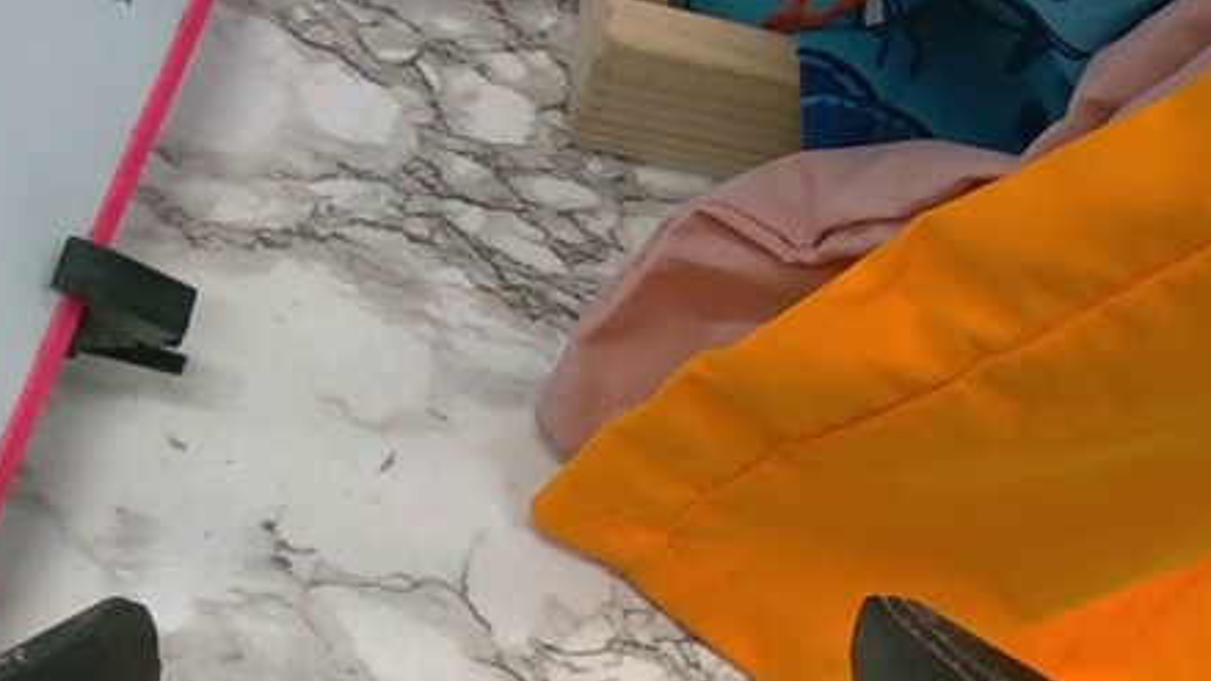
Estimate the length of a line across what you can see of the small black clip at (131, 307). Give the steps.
Physical size ≈ 2.8 cm
Endpoints: (60, 293), (188, 318)
Size in pixels = √((188 − 60)² + (318 − 293)²) = 130 px
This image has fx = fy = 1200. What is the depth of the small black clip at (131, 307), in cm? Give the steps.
Distance from the camera = focal length × physical size ÷ size in pixels = 1200 × 2.8 ÷ 130 = 25.8 cm
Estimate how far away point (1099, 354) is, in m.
0.200
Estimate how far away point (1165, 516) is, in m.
0.245
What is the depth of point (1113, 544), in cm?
25.9
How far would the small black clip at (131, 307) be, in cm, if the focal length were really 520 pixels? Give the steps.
Distance from the camera = focal length × physical size ÷ size in pixels = 520 × 2.8 ÷ 130 = 11.2 cm
